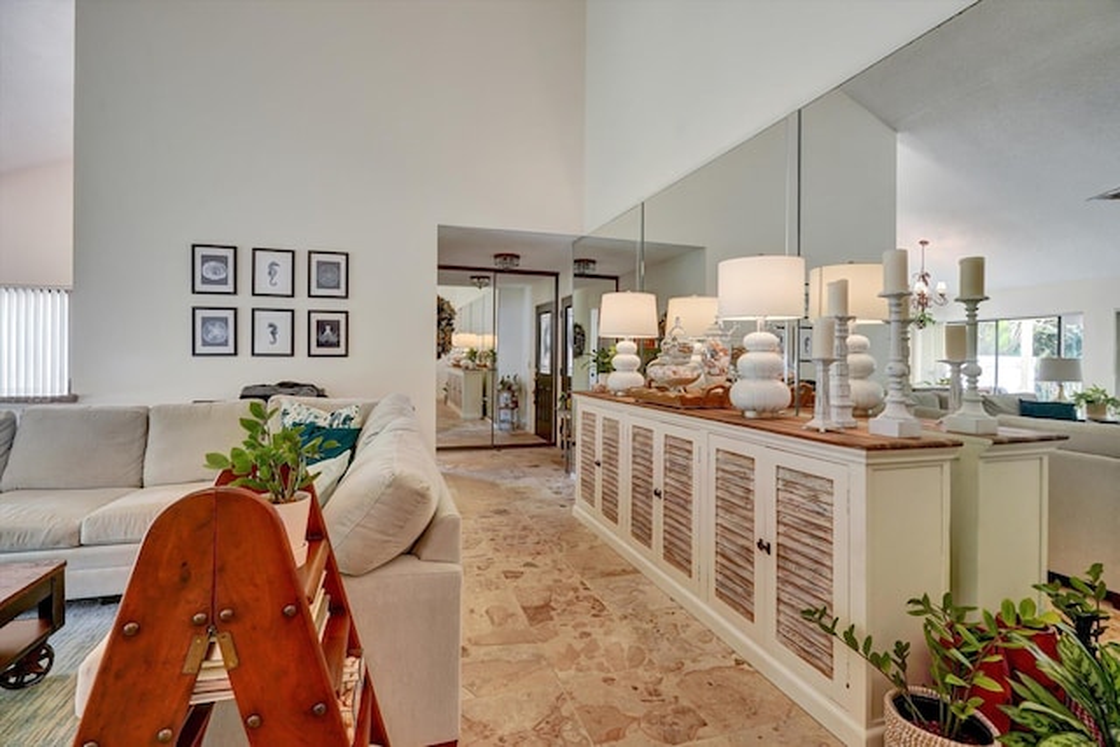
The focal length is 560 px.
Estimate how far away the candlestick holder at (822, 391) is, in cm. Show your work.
Edge pixels: (818, 360), (825, 432)
Physical size ≈ 25.4 cm
Size in pixels = √((825 − 818)² + (432 − 360)²) = 72 px
Distance from the camera = focal length × physical size ÷ size in pixels = 560 × 25.4 ÷ 72 = 197.6 cm
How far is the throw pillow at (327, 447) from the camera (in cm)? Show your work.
Edge pixels: (302, 442), (361, 432)
Physical size ≈ 33.1 cm
Size in pixels = √((361 − 302)² + (442 − 432)²) = 60 px
Distance from the camera = focal length × physical size ÷ size in pixels = 560 × 33.1 ÷ 60 = 308.9 cm
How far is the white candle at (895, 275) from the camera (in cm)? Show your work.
Edge pixels: (894, 249), (895, 295)
Physical size ≈ 14.4 cm
Size in pixels = √((895 − 894)² + (295 − 249)²) = 46 px
Distance from the camera = focal length × physical size ÷ size in pixels = 560 × 14.4 ÷ 46 = 175.3 cm
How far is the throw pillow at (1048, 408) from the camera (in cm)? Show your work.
Edge pixels: (1018, 408), (1077, 411)
Physical size ≈ 18.0 cm
Size in pixels = √((1077 − 1018)² + (411 − 408)²) = 59 px
Distance from the camera = focal length × physical size ÷ size in pixels = 560 × 18.0 ÷ 59 = 170.8 cm
